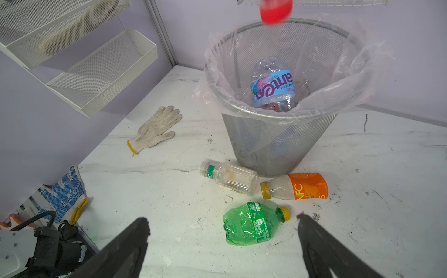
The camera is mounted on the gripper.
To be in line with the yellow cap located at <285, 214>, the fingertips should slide 0.153 m right.
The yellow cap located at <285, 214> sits 0.364 m from the camera.
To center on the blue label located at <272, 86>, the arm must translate right.
